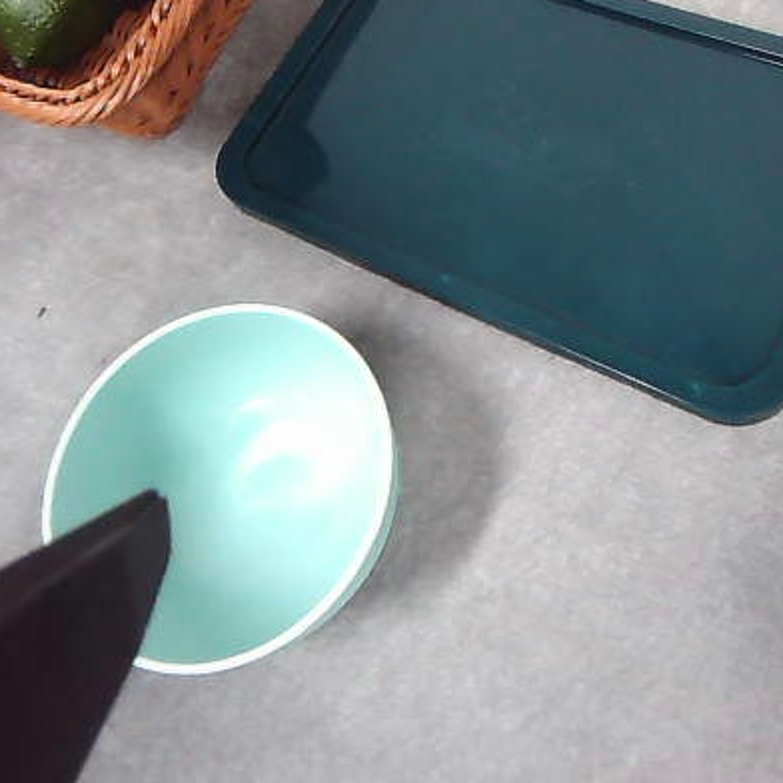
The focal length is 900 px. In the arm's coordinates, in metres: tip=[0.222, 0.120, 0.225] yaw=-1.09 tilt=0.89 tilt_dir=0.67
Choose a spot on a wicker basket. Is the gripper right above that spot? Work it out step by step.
Wicker basket: at (166, 46)
Spot straight below the gripper: (639, 678)
Offset right in the picture ~ -0.171 m
Offset up in the picture ~ 0.238 m
Picture right, in the arm's axes = (cos(yaw), sin(yaw)) = (cos(-1.09), sin(-1.09)) = (0.462, -0.887)
Picture up, in the arm's axes = (-sin(yaw), cos(yaw)) = (0.887, 0.462)
Move = offset right * picture right + offset up * picture up = -0.171 * (0.462, -0.887) + 0.238 * (0.887, 0.462) = (0.132, 0.262) m
Goal = tip + move = (0.222, 0.120) + (0.132, 0.262) = (0.354, 0.382) m
Distance to move = sqrt(0.132**2 + 0.262**2) = 0.293 m
Lined up (within 0.02 m)? 0.293 >= 0.02, so no
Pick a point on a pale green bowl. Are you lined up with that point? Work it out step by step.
Pale green bowl: at (226, 486)
Spot straight below the gripper: (639, 678)
Offset right in the picture ~ -0.151 m
Offset up in the picture ~ 0.070 m
Picture right, in the arm's axes = (cos(yaw), sin(yaw)) = (cos(-1.09), sin(-1.09)) = (0.462, -0.887)
Picture up, in the arm's axes = (-sin(yaw), cos(yaw)) = (0.887, 0.462)
Move = offset right * picture right + offset up * picture up = -0.151 * (0.462, -0.887) + 0.070 * (0.887, 0.462) = (-0.008, 0.166) m
Goal = tip + move = (0.222, 0.120) + (-0.008, 0.166) = (0.214, 0.286) m
Distance to move = sqrt((-0.008)**2 + 0.166**2) = 0.166 m
Lined up (within 0.02 m)? 0.166 >= 0.02, so no
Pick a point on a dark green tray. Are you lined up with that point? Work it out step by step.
Dark green tray: at (584, 164)
Spot straight below the gripper: (639, 678)
Offset right in the picture ~ -0.008 m
Offset up in the picture ~ 0.197 m
Picture right, in the arm's axes = (cos(yaw), sin(yaw)) = (cos(-1.09), sin(-1.09)) = (0.462, -0.887)
Picture up, in the arm's axes = (-sin(yaw), cos(yaw)) = (0.887, 0.462)
Move = offset right * picture right + offset up * picture up = -0.008 * (0.462, -0.887) + 0.197 * (0.887, 0.462) = (0.171, 0.098) m
Goal = tip + move = (0.222, 0.120) + (0.171, 0.098) = (0.393, 0.218) m
Distance to move = sqrt(0.171**2 + 0.098**2) = 0.197 m
Lined up (within 0.02 m)? 0.197 >= 0.02, so no
